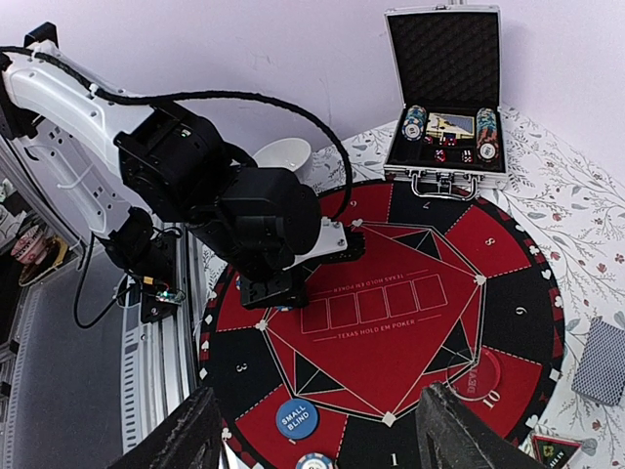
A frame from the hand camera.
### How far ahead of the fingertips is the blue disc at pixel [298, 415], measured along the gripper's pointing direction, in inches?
6.0 inches

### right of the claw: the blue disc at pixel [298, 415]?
no

